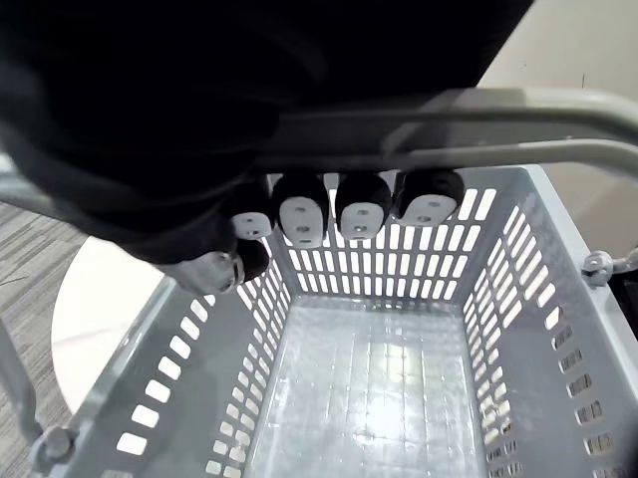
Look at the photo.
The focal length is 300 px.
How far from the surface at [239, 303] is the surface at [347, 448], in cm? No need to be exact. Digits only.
16
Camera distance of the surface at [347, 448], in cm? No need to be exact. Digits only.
27
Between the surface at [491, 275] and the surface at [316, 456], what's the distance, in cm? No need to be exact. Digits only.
23
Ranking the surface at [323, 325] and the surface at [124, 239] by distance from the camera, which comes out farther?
surface at [323, 325]
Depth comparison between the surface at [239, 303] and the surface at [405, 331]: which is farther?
surface at [405, 331]
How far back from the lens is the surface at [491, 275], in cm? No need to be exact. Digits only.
26
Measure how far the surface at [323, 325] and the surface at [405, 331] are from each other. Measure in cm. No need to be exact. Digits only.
9
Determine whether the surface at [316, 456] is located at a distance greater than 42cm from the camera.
No
